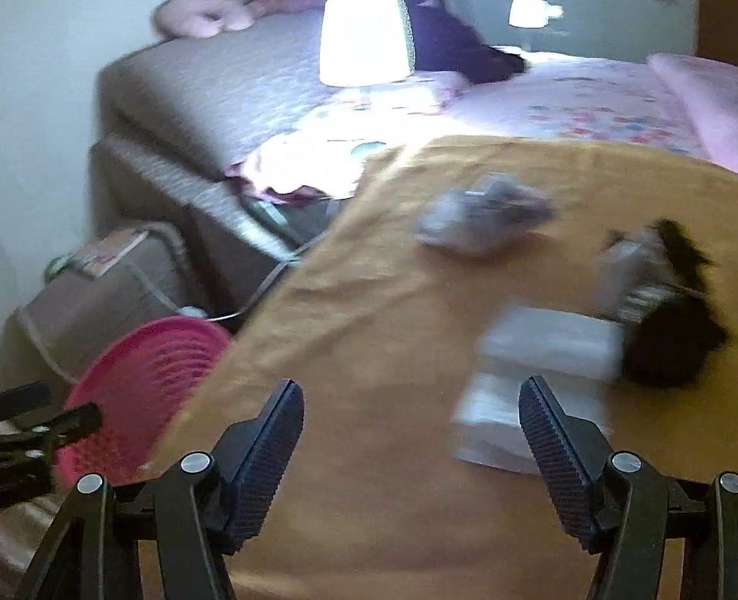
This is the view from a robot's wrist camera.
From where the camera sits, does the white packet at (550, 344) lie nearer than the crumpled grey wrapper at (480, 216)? yes
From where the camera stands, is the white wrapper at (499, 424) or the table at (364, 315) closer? the white wrapper
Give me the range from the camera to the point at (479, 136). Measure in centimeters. 39.9 cm
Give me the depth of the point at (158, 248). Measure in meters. 0.847 m
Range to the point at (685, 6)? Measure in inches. 66.6 in
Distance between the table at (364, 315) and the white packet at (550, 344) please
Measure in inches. 4.1 in
